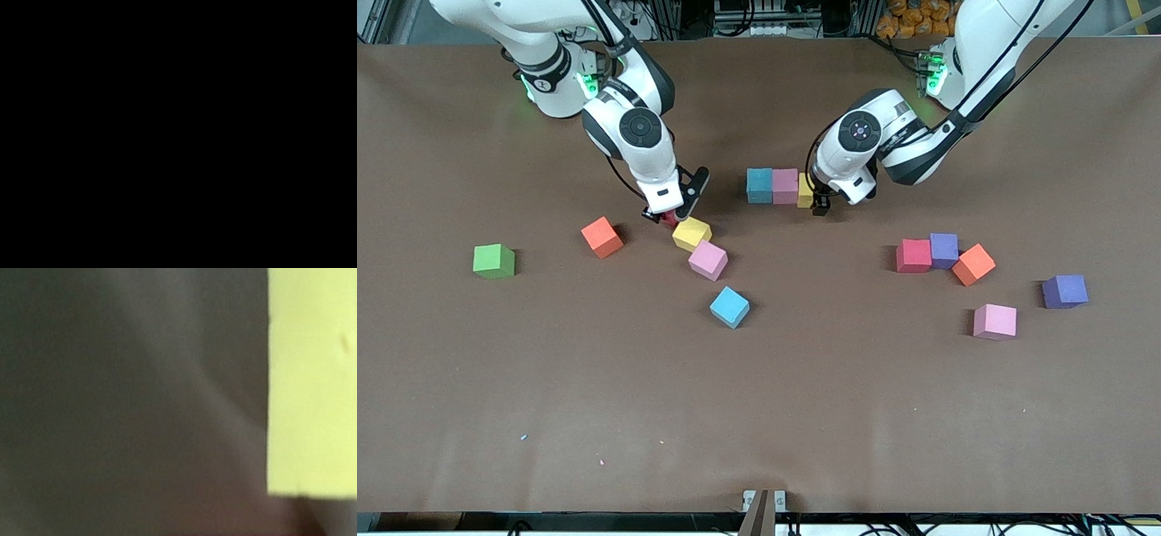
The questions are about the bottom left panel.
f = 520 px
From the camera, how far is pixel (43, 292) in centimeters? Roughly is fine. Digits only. 17
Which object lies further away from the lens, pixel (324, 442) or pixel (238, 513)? pixel (238, 513)
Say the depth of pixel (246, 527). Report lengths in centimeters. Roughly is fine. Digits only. 17
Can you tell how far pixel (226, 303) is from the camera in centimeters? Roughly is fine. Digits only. 16
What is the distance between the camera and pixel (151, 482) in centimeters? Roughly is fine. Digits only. 17
